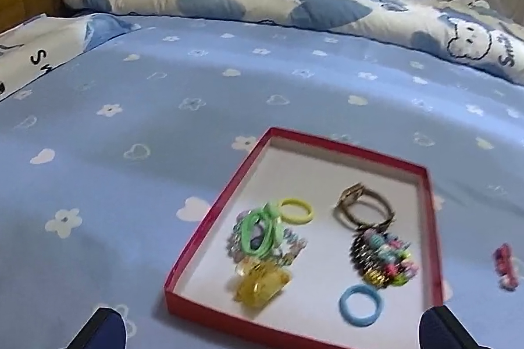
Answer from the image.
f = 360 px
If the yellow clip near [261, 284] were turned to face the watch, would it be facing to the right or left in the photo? right
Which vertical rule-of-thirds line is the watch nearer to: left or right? right
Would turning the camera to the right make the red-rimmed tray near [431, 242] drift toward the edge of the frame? no
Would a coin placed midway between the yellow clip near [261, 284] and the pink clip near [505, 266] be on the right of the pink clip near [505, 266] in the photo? no
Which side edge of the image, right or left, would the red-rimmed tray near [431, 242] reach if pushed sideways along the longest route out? left
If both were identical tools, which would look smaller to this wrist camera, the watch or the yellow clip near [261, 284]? the watch
